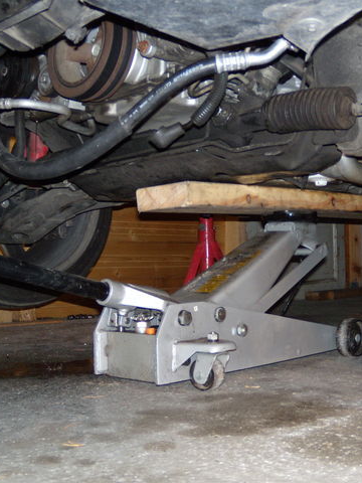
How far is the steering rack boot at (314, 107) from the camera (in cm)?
98.5
